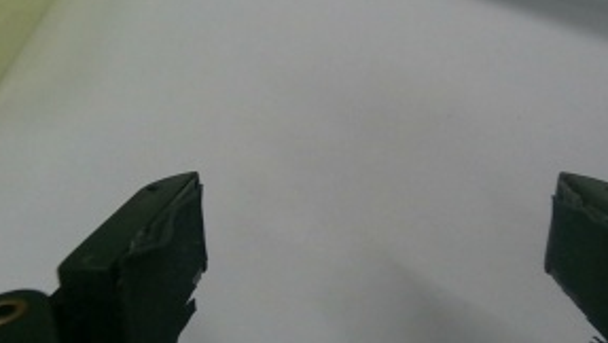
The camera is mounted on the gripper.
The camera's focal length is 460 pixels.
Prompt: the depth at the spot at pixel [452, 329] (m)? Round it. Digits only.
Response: 0.13

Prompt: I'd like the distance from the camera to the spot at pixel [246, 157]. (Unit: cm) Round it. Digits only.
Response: 17

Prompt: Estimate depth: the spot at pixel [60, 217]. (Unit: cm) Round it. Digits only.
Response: 17

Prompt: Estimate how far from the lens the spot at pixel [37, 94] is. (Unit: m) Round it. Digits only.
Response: 0.20

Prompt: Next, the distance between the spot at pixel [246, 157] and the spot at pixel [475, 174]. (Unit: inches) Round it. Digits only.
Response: 3

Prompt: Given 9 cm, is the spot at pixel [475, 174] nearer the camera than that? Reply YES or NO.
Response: NO

